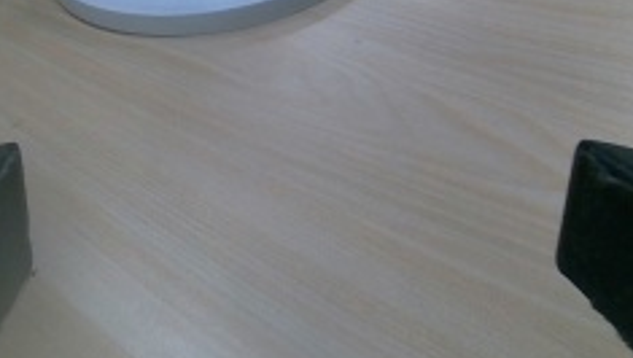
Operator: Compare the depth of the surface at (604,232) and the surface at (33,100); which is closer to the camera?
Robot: surface at (604,232)
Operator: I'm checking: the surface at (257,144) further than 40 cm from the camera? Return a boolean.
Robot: false
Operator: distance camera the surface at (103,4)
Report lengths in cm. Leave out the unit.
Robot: 29.1
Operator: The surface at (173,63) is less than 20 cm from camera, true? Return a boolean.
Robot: false
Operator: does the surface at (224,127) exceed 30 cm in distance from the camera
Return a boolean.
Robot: false
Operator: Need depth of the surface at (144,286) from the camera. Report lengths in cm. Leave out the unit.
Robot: 18.9
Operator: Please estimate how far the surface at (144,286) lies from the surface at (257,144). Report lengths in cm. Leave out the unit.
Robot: 7.3
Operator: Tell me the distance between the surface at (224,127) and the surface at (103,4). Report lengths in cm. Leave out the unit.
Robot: 11.4
